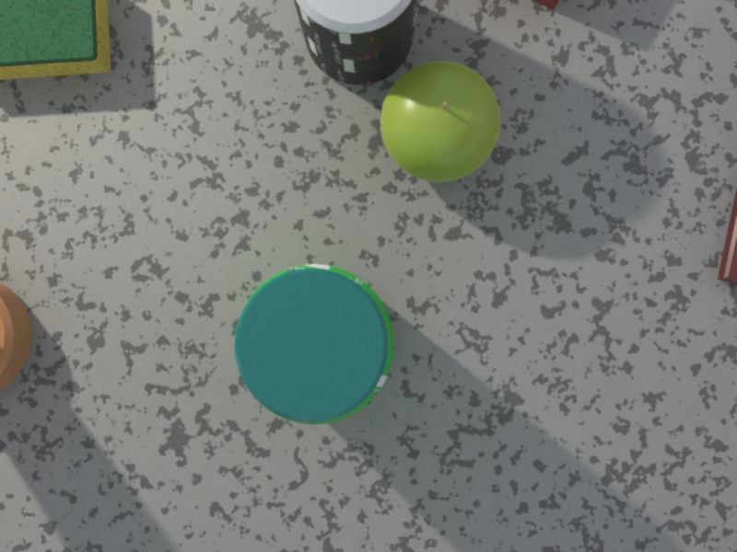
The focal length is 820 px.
Would you say the jar at (314, 344) lies more than 800 millimeters from where the camera is? Answer yes or no. no
Camera-to-surface at (318, 214) range? Roughly is fine. 555 millimeters
How far does the camera sit from the surface at (279, 280)? Roughly is fine. 409 millimeters
